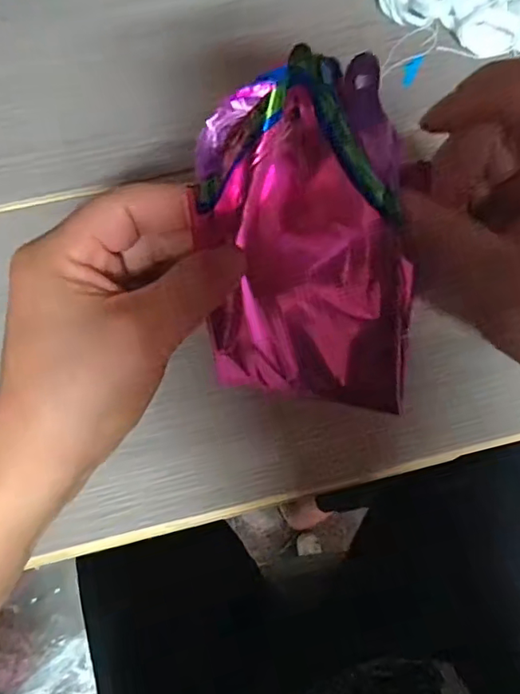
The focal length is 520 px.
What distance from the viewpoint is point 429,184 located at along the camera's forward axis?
0.186m

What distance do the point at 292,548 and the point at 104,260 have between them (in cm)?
87.3

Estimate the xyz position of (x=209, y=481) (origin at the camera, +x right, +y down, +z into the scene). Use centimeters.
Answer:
(-2.7, 7.2, 28.0)

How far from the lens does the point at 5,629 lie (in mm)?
893

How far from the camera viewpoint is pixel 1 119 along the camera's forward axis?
0.371 meters

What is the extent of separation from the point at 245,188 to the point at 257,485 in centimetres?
15.6

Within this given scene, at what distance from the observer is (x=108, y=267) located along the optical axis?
0.641 ft

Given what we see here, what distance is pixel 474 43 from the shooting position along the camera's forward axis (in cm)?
35.7

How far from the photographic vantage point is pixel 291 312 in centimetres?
21.7

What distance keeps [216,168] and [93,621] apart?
43.6 centimetres

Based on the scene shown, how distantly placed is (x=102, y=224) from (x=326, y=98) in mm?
89

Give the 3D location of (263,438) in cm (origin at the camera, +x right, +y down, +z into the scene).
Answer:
(0.2, 4.8, 27.6)

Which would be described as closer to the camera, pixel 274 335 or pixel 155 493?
pixel 274 335

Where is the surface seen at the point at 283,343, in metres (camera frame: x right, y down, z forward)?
(0.010, -0.002, 0.227)

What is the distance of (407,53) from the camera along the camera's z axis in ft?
1.152

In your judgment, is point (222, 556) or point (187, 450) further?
point (222, 556)

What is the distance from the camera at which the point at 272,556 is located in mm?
958

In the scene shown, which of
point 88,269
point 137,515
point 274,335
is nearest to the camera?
point 88,269

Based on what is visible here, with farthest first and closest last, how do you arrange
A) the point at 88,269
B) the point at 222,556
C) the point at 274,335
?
the point at 222,556, the point at 274,335, the point at 88,269

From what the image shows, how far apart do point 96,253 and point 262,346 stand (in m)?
0.081

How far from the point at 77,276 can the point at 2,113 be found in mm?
263

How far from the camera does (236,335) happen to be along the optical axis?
0.772ft
